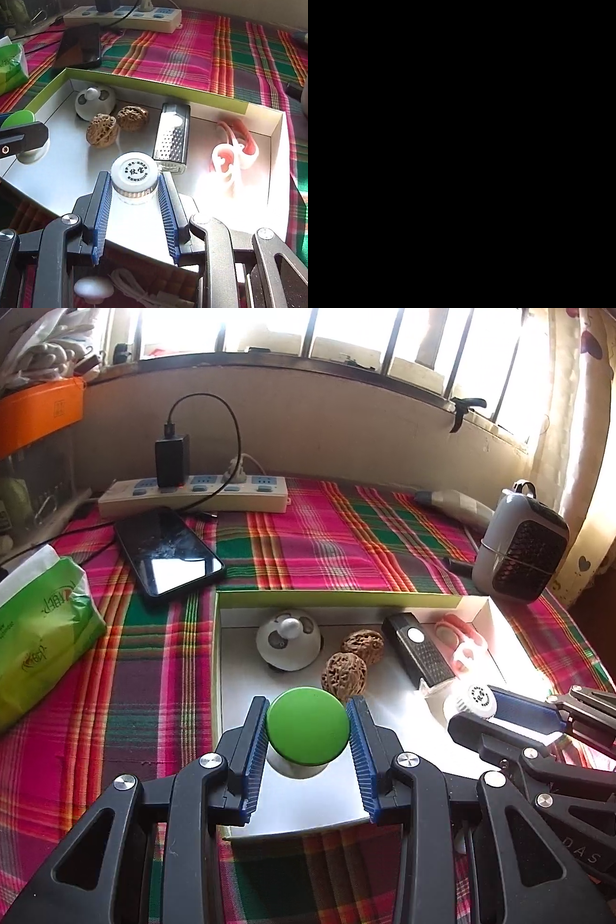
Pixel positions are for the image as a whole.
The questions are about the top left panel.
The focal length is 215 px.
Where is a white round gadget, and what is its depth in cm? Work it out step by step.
Position in the image: (96, 101)
Edges: (75, 109), (115, 94)
Apparent span = sqrt((115 - 75)^2 + (109 - 94)^2) = 43 px
Real span ≈ 4.5 cm
Depth = focal length * real span / apparent span = 215 * 4.5 / 43 = 22.5 cm
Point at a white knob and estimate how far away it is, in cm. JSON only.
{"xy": [94, 288], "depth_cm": 10.1}
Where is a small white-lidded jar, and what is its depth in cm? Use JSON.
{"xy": [134, 174], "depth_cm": 11.3}
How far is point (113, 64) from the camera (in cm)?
29.6
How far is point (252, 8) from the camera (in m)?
0.382
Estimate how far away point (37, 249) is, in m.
0.063
